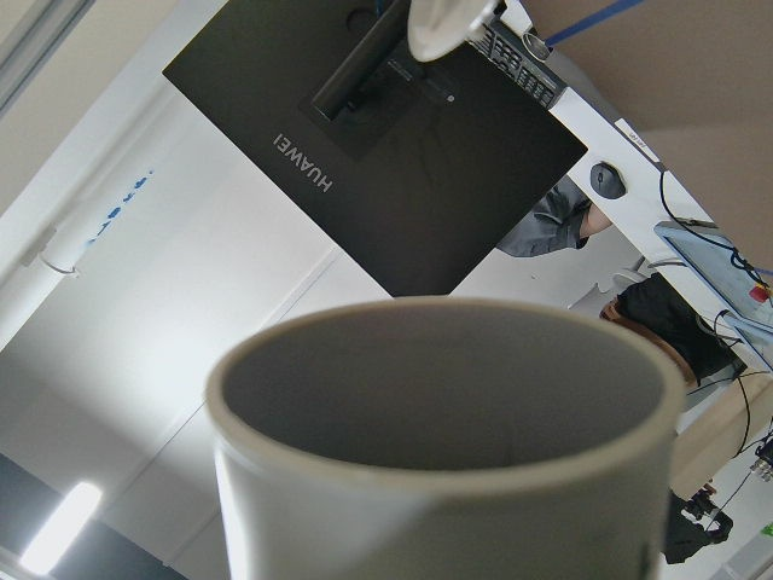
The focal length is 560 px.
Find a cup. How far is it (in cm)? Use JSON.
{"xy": [439, 438], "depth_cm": 14.2}
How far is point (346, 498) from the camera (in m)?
0.075
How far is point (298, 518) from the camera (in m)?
0.079
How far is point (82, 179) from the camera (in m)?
1.998
